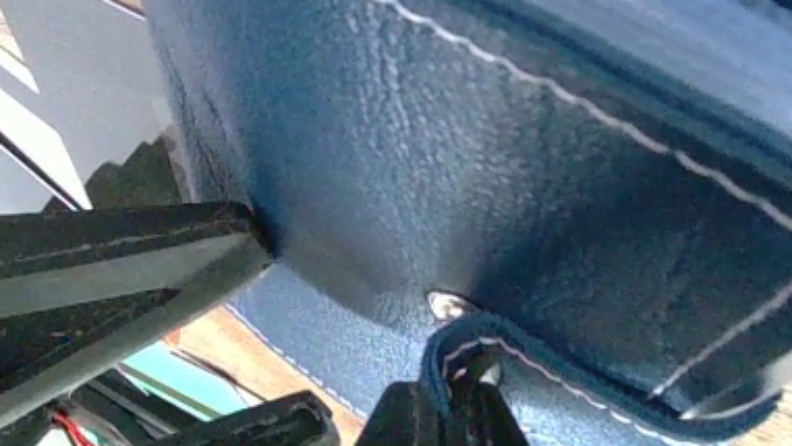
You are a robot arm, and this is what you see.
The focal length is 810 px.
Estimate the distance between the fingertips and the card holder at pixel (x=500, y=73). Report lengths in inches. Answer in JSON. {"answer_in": 2.1}
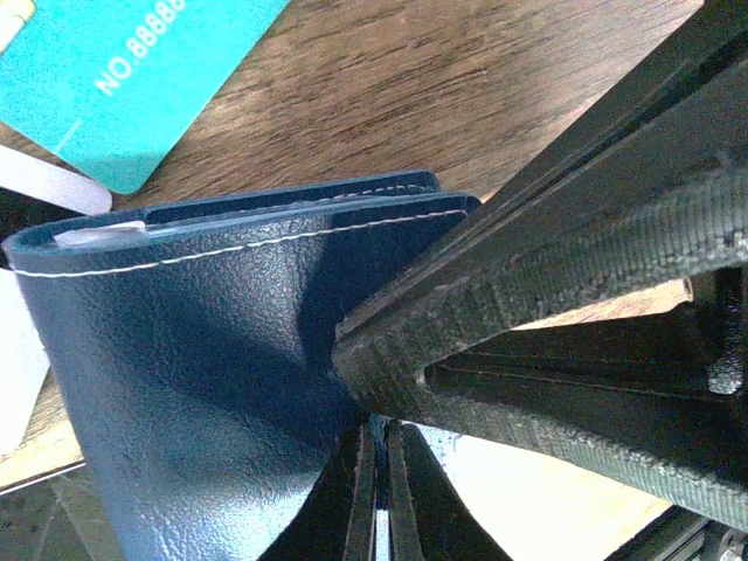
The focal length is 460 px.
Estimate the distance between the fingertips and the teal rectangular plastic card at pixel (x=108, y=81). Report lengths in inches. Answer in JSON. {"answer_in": 3.1}
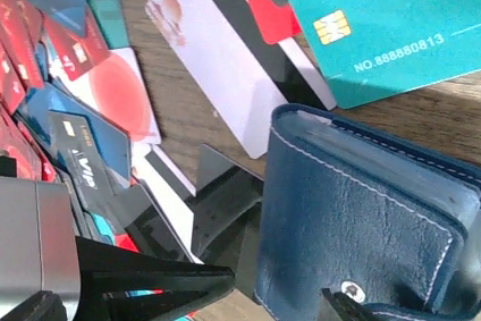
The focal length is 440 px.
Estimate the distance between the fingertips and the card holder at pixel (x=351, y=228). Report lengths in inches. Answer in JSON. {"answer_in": 3.0}
